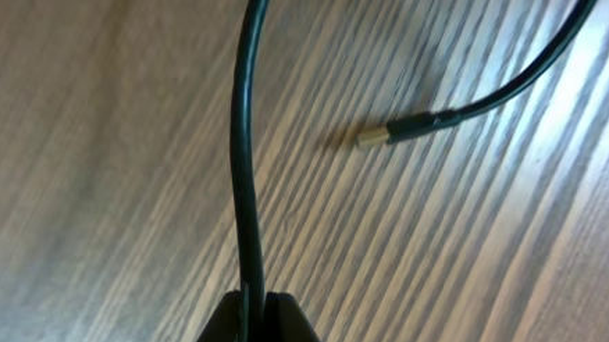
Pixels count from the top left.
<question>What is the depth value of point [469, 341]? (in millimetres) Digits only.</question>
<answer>220</answer>
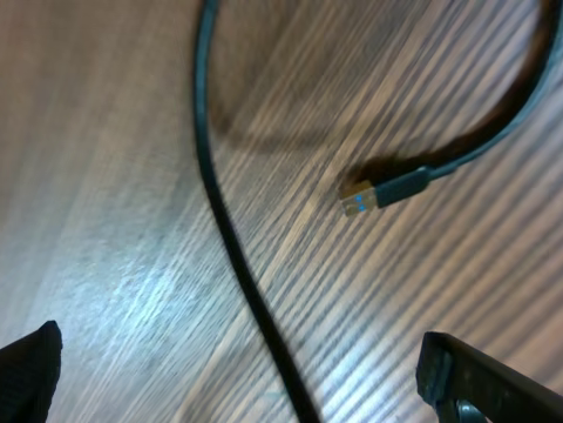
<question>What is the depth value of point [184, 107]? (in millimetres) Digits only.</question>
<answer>144</answer>
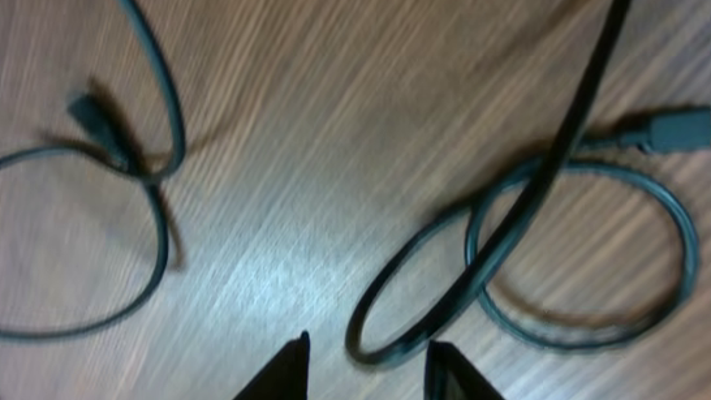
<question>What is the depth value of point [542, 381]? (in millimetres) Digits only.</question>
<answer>193</answer>
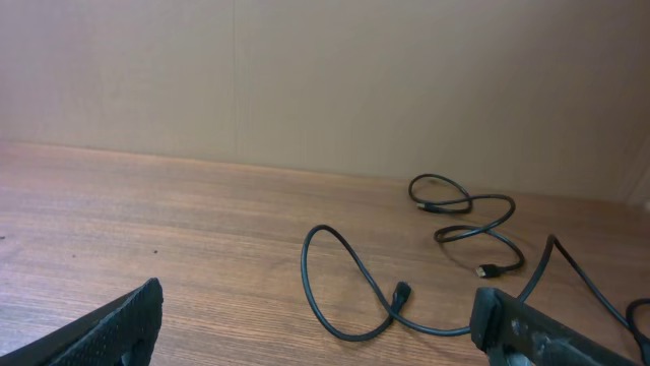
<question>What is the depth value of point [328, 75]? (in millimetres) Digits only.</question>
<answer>565</answer>
